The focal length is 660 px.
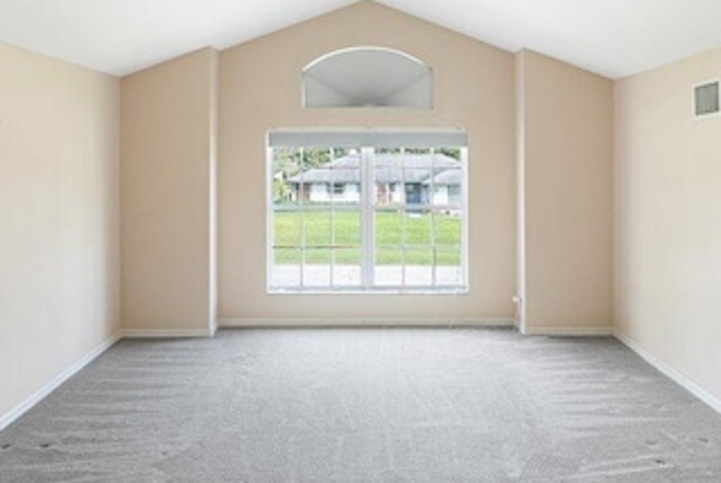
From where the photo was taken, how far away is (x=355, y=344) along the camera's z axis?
566cm

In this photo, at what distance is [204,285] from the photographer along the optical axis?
5730mm

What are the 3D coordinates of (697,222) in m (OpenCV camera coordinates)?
(2.17, -0.15, 4.44)

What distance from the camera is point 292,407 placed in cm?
424

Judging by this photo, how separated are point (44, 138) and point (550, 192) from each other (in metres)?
4.07

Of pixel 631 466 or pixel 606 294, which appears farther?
pixel 606 294

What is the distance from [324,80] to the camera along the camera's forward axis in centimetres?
594

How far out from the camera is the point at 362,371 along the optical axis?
4.96 meters

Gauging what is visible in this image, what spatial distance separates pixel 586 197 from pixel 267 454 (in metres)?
3.66

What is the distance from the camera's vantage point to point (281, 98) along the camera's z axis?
5862mm

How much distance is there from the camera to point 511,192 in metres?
6.09

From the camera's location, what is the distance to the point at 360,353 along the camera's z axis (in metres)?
5.41

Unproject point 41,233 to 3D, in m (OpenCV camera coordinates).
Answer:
(-2.07, -0.06, 4.22)

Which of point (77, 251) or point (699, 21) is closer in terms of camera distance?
point (699, 21)

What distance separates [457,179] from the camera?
245 inches

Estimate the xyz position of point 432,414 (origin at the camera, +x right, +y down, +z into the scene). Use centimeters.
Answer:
(42, 100, 417)

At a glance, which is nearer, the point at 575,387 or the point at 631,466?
the point at 631,466

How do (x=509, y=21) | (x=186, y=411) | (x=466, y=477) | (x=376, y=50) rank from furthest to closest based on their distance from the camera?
(x=376, y=50)
(x=509, y=21)
(x=186, y=411)
(x=466, y=477)

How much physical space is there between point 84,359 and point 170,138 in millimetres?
1896

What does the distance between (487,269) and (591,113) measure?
5.44ft

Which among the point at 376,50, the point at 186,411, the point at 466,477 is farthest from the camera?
the point at 376,50

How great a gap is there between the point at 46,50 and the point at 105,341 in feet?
8.00

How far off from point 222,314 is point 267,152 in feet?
5.03
